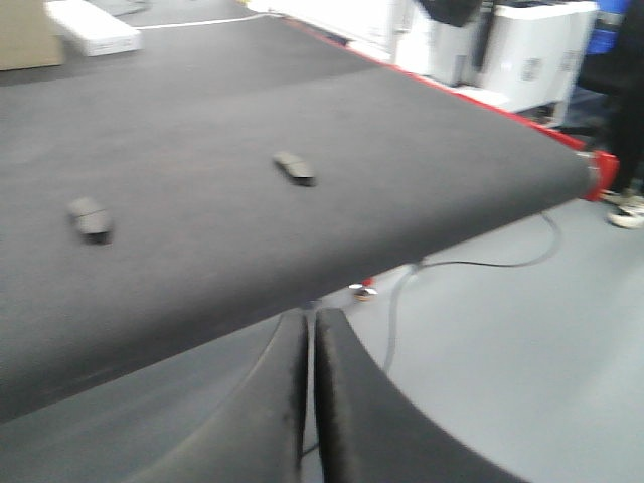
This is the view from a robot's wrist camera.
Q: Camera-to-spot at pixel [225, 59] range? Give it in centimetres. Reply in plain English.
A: The depth of the spot at pixel [225, 59] is 133.4 centimeters.
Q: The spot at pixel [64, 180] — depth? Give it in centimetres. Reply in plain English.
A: The camera sees the spot at pixel [64, 180] at a depth of 76.0 centimeters.
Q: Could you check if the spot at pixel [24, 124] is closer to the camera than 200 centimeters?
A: Yes
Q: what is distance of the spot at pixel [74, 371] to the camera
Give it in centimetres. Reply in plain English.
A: The spot at pixel [74, 371] sits 51.1 centimeters from the camera.
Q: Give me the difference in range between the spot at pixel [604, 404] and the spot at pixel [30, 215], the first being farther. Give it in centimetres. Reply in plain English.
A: The extra depth of the spot at pixel [604, 404] over the spot at pixel [30, 215] is 77.1 centimeters.
